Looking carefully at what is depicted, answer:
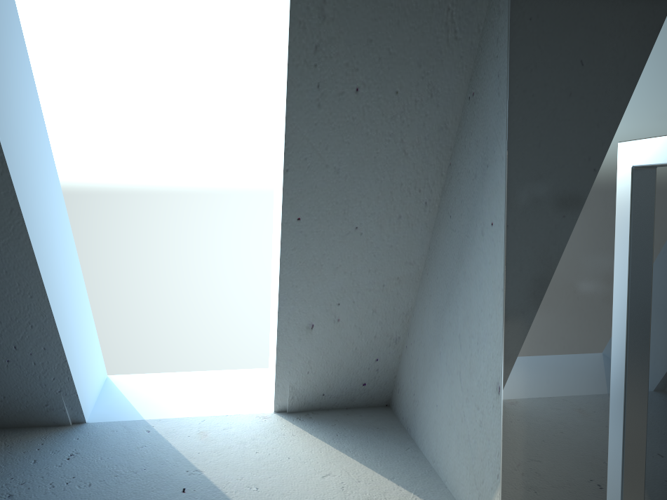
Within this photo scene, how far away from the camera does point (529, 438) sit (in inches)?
48.0

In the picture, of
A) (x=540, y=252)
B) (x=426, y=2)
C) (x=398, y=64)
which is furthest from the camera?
(x=398, y=64)

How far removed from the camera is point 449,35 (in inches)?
55.5

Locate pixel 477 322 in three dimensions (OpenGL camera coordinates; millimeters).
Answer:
(341, -172, -1471)

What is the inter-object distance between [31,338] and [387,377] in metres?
1.19

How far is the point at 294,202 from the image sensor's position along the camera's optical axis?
5.49 feet

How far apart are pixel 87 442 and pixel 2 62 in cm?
122

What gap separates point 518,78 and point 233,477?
131 cm

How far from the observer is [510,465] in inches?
51.5

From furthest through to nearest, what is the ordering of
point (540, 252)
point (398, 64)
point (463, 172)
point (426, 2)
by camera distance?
1. point (463, 172)
2. point (398, 64)
3. point (426, 2)
4. point (540, 252)

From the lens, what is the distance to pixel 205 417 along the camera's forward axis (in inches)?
89.1

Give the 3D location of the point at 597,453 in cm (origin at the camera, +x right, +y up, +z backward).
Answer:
(42, -32, -99)

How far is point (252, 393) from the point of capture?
2451 millimetres

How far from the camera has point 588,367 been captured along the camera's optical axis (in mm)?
1007

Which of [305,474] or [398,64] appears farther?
[305,474]

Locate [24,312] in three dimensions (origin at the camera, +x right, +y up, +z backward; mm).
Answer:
(-902, -182, -1822)

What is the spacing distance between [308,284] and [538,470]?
2.95 feet

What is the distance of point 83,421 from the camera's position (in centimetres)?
221

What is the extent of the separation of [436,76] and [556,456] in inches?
34.4

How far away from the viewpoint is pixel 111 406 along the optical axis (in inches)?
91.7

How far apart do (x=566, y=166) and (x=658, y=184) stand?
0.79 ft

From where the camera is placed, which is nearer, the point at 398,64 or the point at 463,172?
the point at 398,64

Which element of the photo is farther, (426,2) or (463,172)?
(463,172)
